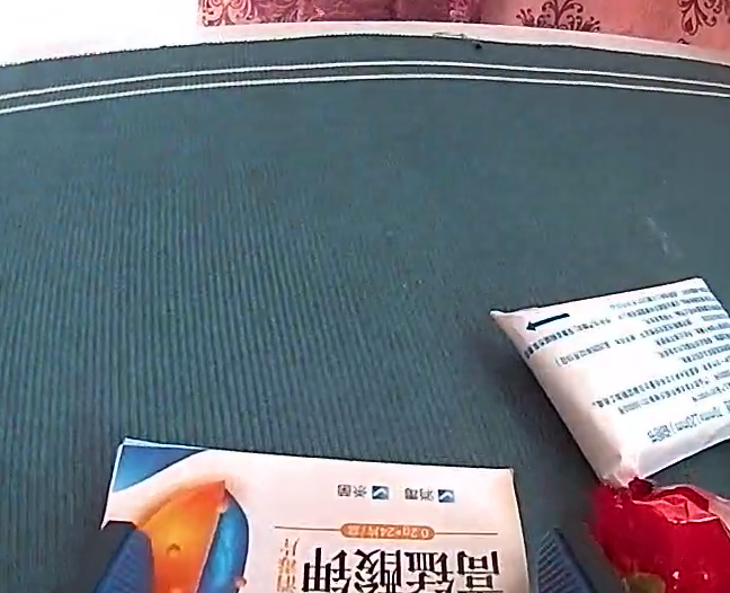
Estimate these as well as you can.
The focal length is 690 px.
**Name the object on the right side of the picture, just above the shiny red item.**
A white packet with printed text

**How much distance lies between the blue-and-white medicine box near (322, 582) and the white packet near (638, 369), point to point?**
9.9 centimeters

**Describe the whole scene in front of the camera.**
A dark green, finely ribbed surface with two pale lines near its far edge fills most of the view, with red patterned fabric beyond it. A printed carton with an orange and blue design sits between two blue gripper tips at the bottom. To the right are a white packet covered in small print and something shiny and red.

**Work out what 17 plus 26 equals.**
43

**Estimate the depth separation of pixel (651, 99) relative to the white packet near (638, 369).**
Pixel (651, 99) is farther by 15.9 centimeters.

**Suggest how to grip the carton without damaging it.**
Hold it gently by opposite sides, without crushing it.

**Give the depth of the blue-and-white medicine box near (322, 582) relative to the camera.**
The blue-and-white medicine box near (322, 582) sits about 11.9 centimeters away.

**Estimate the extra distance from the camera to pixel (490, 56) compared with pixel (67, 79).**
By about 6.4 centimeters.

